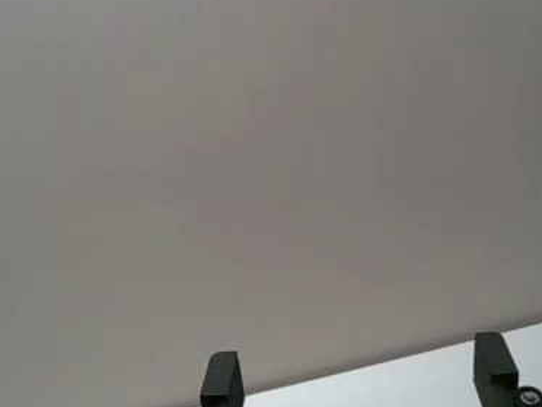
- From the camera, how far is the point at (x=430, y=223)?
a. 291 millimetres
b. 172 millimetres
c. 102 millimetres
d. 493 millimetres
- d
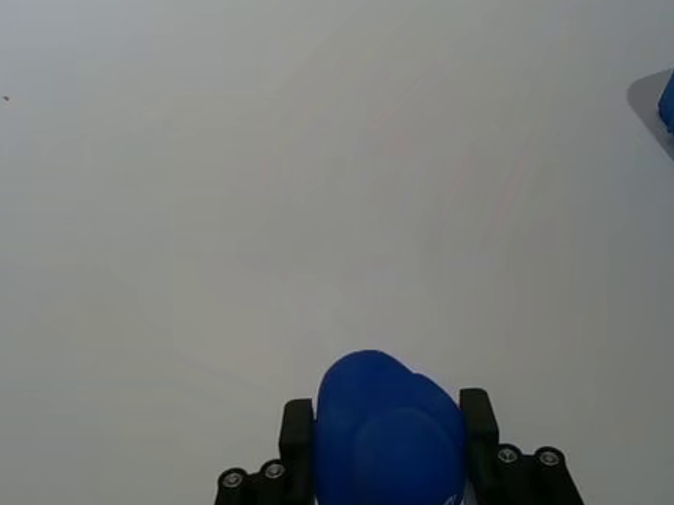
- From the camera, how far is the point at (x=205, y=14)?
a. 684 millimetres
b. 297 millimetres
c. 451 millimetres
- b
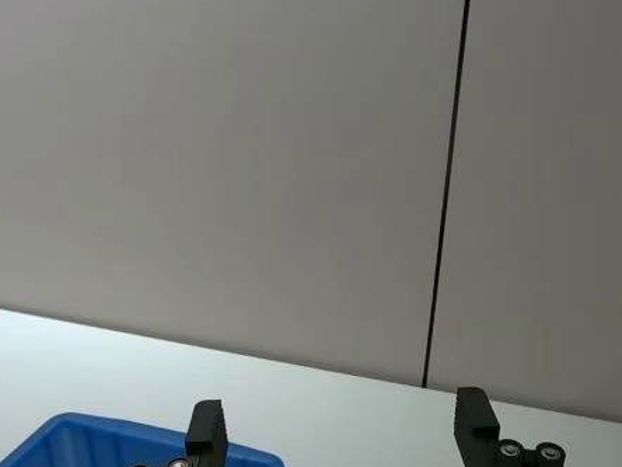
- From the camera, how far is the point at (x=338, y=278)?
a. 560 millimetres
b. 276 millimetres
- a
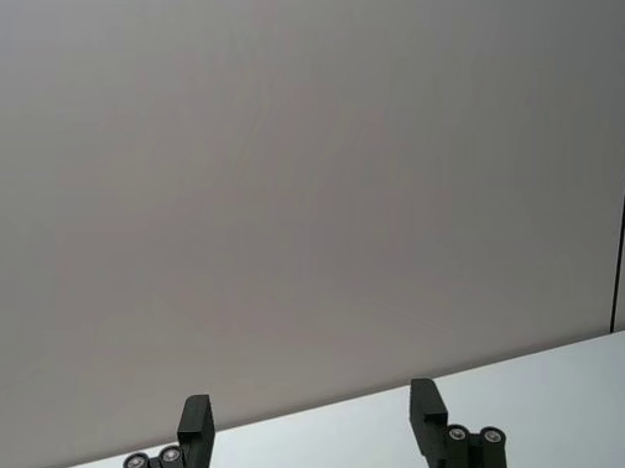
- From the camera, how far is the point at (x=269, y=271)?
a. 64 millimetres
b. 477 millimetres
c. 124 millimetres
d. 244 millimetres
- b
